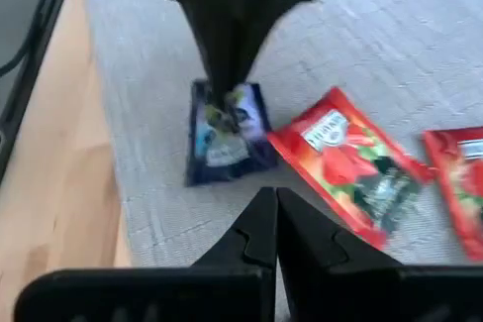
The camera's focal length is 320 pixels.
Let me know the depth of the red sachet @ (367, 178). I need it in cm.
17.3 centimeters.
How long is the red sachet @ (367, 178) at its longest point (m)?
0.078 meters.
